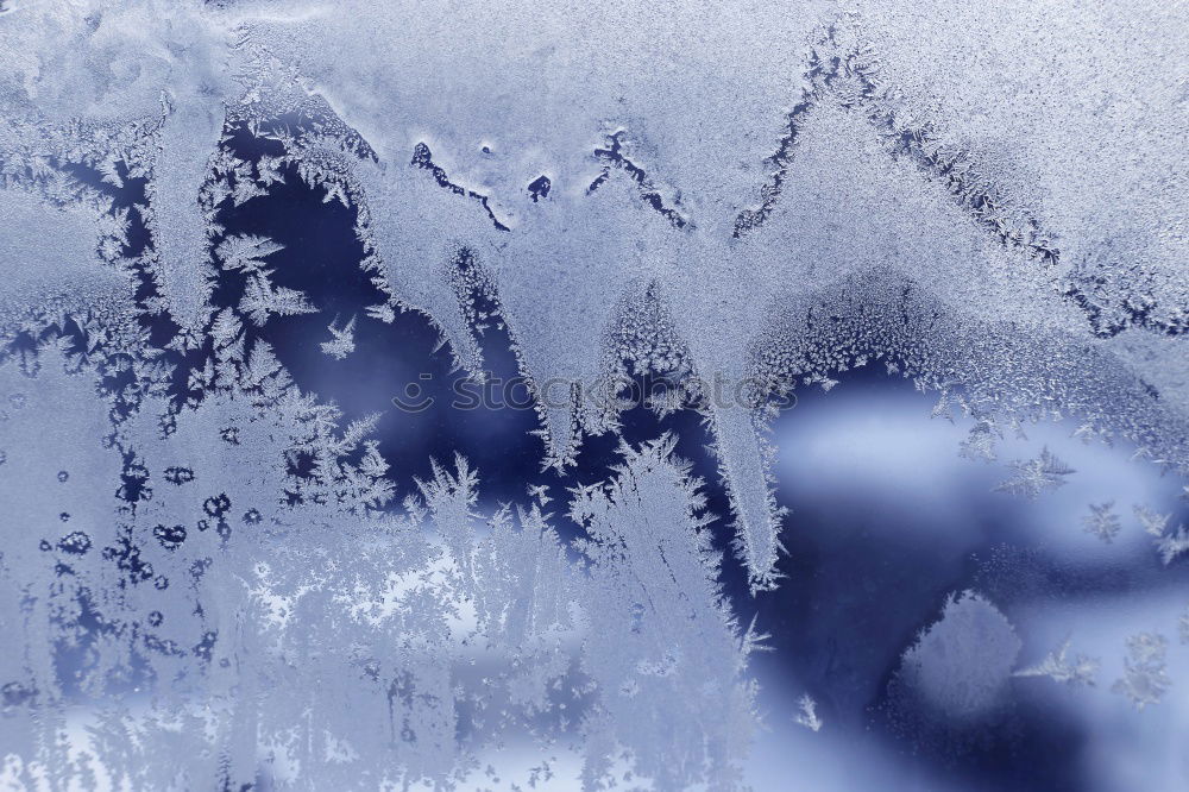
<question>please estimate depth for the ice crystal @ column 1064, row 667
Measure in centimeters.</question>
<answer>10.9 centimeters</answer>
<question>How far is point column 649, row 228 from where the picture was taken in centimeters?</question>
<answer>11.4 centimeters</answer>
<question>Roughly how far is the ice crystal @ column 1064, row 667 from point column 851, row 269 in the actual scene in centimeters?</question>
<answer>5.4 centimeters</answer>
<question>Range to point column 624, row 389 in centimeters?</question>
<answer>11.3 centimeters</answer>
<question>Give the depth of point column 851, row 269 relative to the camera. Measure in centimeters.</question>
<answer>11.2 centimeters</answer>
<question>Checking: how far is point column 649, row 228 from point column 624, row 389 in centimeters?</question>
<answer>2.0 centimeters</answer>
